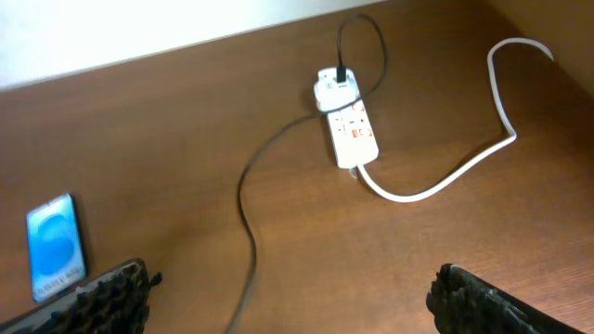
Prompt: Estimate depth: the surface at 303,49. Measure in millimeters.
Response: 657 mm

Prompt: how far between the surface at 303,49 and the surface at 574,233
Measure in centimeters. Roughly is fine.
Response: 55 cm

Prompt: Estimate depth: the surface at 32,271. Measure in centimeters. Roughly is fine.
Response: 44 cm

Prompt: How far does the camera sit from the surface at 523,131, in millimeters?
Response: 479 mm

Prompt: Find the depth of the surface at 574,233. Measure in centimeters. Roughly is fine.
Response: 39 cm

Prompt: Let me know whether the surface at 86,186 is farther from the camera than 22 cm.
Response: yes

